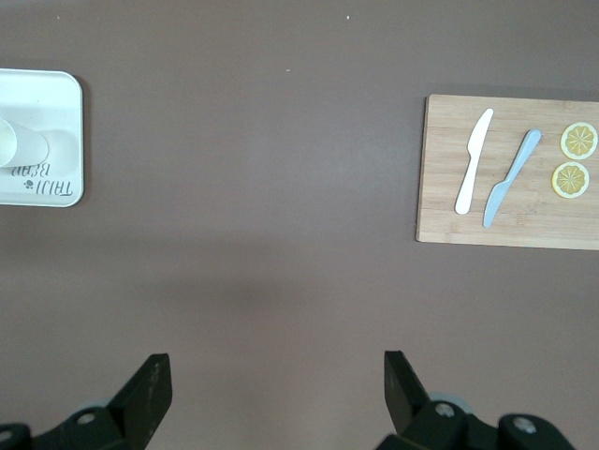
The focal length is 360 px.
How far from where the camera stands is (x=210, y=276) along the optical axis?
0.62 m

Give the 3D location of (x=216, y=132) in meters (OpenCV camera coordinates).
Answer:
(-0.141, -0.155, 0.599)

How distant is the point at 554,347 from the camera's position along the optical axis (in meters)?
0.63

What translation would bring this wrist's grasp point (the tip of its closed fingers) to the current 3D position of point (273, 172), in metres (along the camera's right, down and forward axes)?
(-0.036, -0.150, 0.440)

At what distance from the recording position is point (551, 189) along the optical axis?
1.929 feet

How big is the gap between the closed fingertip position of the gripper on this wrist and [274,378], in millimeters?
520

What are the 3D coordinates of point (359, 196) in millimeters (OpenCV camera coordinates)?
(97, -50, 606)

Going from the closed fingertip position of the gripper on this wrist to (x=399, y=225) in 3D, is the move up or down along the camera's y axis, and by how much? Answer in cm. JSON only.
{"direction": "up", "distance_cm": 6.2}

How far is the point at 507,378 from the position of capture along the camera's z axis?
24.92 inches

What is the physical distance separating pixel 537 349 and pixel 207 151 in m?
0.66

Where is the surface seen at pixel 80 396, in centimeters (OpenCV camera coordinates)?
(-39.8, 30.5, 64.7)

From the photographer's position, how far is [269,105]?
59.3 cm

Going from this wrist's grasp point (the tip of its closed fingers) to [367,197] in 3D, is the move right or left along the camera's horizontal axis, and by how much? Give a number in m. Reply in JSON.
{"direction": "right", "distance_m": 0.120}

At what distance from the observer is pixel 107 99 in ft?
1.96

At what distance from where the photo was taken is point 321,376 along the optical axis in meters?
0.64

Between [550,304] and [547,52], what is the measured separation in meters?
0.42

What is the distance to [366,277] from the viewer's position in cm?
61.9

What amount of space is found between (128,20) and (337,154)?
15.87 inches

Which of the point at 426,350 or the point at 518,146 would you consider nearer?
the point at 518,146

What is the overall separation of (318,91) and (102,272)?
0.48 meters

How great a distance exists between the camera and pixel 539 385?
2.078 ft

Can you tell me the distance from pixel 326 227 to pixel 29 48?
569 mm

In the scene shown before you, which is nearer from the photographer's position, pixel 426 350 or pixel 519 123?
pixel 519 123

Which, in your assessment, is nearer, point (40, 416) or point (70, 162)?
point (70, 162)

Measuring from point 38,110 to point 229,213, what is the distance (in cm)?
36.0
